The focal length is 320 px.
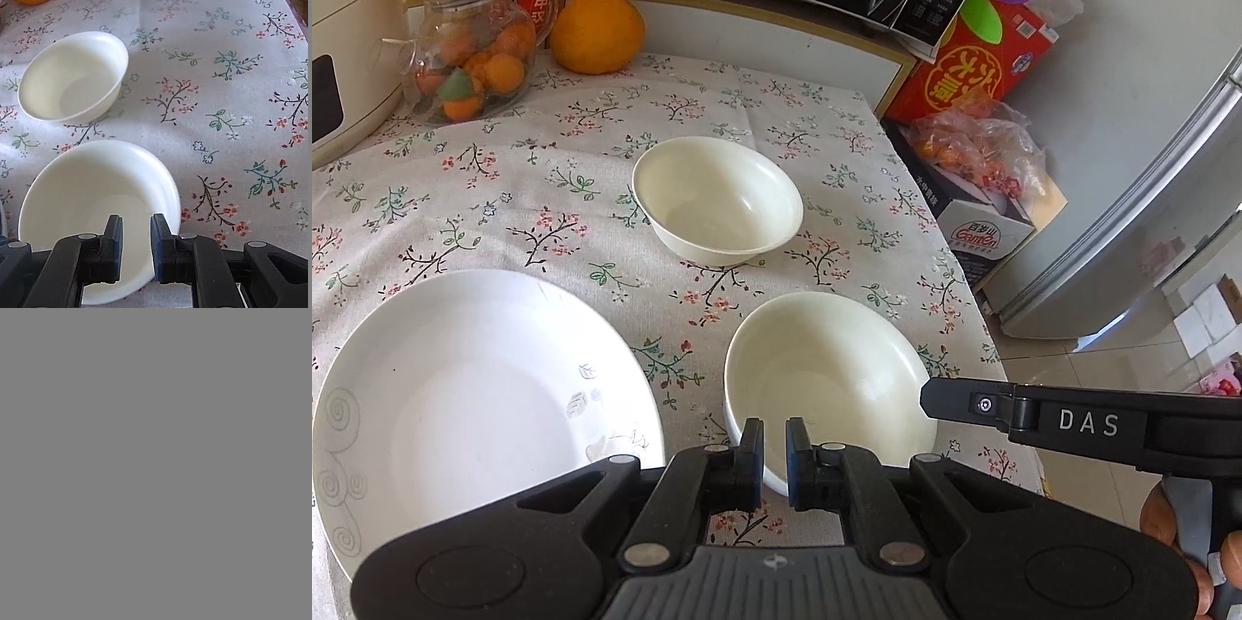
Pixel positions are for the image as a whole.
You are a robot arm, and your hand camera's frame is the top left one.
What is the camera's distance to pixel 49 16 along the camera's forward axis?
41.6cm

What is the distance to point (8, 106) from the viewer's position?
33.9cm

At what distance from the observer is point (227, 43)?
31.9 centimetres

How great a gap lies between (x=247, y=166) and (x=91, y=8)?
307 mm

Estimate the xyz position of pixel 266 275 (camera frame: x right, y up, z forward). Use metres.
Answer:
(0.028, -0.030, 0.072)

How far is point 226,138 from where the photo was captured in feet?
0.867

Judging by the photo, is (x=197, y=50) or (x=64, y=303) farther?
(x=197, y=50)

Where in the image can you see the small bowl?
(73, 76)

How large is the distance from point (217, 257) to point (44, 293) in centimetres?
4.7

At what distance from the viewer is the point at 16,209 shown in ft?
0.886

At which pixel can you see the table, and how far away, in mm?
(220, 55), 310 mm

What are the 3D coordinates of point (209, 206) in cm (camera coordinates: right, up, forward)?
(4.3, -4.0, 23.8)

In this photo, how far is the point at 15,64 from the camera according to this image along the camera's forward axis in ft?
1.204

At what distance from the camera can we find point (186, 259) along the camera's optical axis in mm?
95

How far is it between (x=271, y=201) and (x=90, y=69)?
0.225 metres

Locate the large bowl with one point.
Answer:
(99, 191)

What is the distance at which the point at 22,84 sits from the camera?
29.2cm

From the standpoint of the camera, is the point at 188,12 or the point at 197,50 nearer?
the point at 197,50

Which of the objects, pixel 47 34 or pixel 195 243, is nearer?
pixel 195 243

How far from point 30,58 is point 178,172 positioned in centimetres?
25.6
